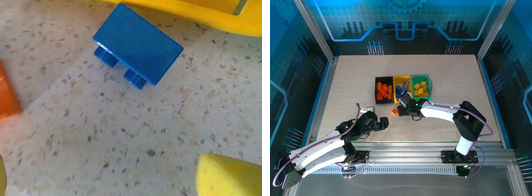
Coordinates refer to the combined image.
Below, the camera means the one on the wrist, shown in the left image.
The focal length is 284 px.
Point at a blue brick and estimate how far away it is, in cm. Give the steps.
Pixel: (139, 47)
Opposite edges: (103, 24), (165, 71)
Apparent size = √((165 − 103)² + (71 − 24)²) = 78 px
Actual size ≈ 3.1 cm
Distance from the camera = focal length × actual size / apparent size = 284 × 3.1 / 78 = 11.3 cm
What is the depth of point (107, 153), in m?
0.14
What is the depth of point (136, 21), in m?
0.11
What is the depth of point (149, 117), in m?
0.14
